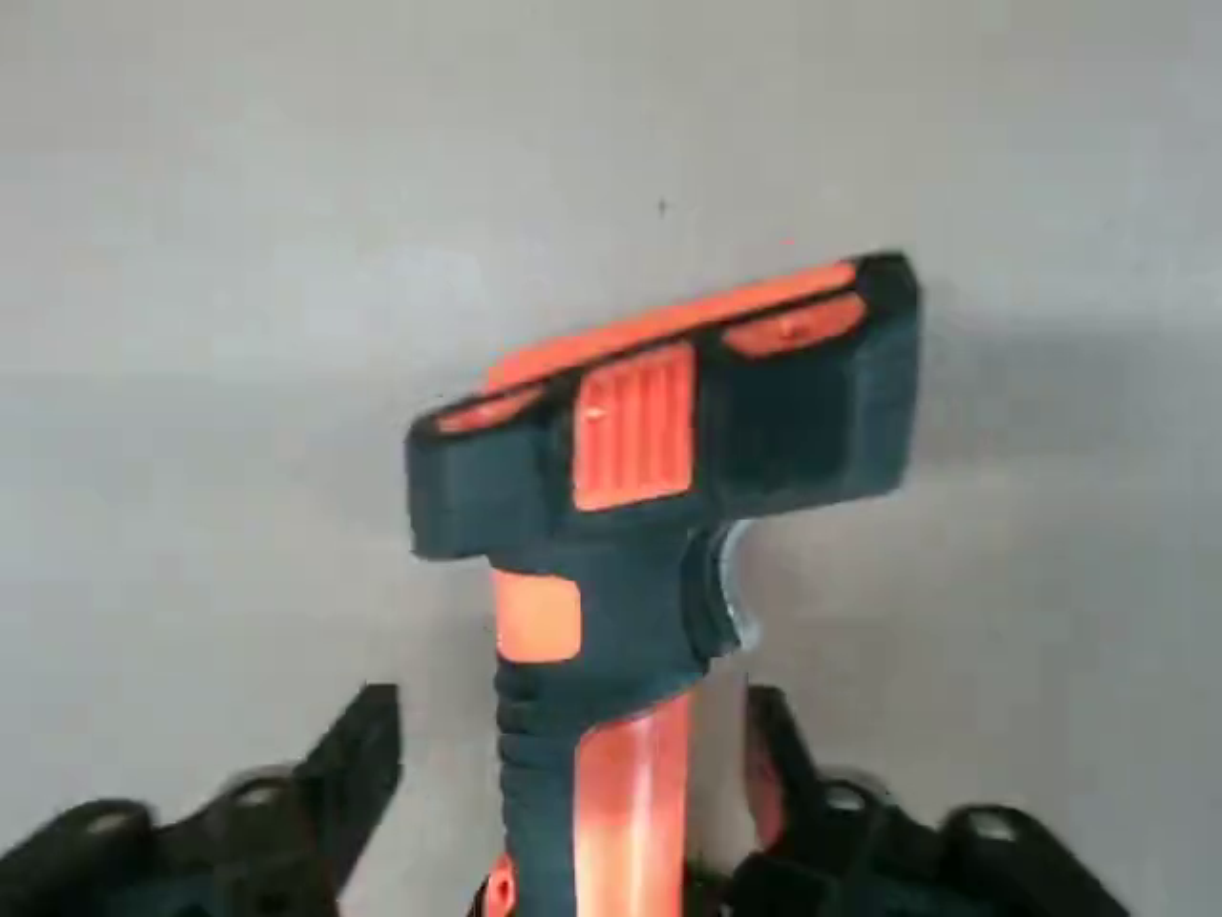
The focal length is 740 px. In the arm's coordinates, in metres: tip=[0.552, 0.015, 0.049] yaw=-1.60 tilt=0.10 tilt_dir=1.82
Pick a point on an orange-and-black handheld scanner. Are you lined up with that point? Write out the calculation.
Orange-and-black handheld scanner: at (659, 430)
Where the gripper would land: (576, 706)
Offset right in the image ≈ 0.018 m
Offset up in the image ≈ 0.061 m
Image right, in the arm's axes = (cos(yaw), sin(yaw)) = (cos(-1.60), sin(-1.60)) = (-0.029, -1.000)
Image up, in the arm's axes = (-sin(yaw), cos(yaw)) = (1.000, -0.029)
Move = offset right * image right + offset up * image up = 0.018 * (-0.029, -1.000) + 0.061 * (1.000, -0.029) = (0.060, -0.020) m
Goal = tip + move = (0.552, 0.015) + (0.060, -0.020) = (0.612, -0.005) m
Distance to move = sqrt(0.060^2 + (-0.020)^2) = 0.063 m
Lined up (within 0.02 m)? 0.063 >= 0.02, so no
